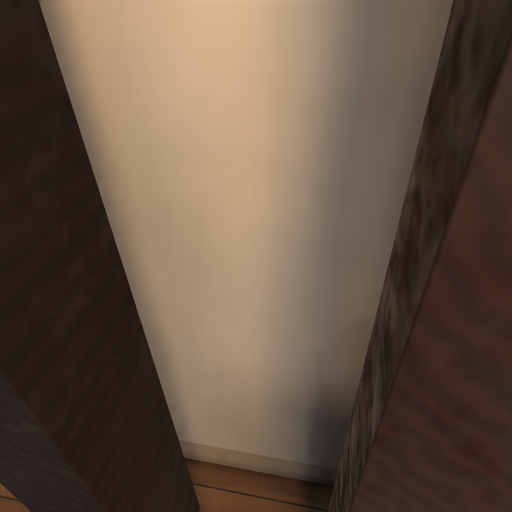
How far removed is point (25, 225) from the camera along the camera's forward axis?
0.264m

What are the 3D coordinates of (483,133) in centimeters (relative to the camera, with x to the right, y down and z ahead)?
(8.0, -4.3, 13.5)

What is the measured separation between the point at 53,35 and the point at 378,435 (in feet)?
1.437

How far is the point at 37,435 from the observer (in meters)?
0.312

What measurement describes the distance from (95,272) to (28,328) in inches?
3.39

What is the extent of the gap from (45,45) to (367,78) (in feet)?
0.818

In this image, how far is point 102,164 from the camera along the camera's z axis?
43.7 cm

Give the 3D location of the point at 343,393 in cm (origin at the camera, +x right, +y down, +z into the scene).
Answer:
(14.2, 22.3, 62.5)

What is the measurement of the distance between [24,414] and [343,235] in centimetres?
34.0

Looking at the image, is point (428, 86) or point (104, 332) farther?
point (104, 332)

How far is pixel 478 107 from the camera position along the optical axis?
5.43 inches

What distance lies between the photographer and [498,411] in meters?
0.230

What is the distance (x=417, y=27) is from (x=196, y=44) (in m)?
0.183

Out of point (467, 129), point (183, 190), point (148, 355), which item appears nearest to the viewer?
point (467, 129)

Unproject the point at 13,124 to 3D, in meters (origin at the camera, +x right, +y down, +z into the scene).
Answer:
(-0.154, -0.084, 0.246)

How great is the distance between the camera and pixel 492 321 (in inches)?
7.38

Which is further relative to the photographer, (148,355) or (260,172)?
(148,355)

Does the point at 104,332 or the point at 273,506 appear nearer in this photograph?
the point at 104,332

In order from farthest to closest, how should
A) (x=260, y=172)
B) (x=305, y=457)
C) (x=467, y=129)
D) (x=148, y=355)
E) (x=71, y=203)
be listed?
(x=305, y=457) → (x=148, y=355) → (x=260, y=172) → (x=71, y=203) → (x=467, y=129)

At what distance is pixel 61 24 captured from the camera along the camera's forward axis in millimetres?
351

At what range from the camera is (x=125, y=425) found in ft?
1.448

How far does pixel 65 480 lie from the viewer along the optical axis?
37.1 centimetres

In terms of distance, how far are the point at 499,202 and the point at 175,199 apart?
1.166 ft
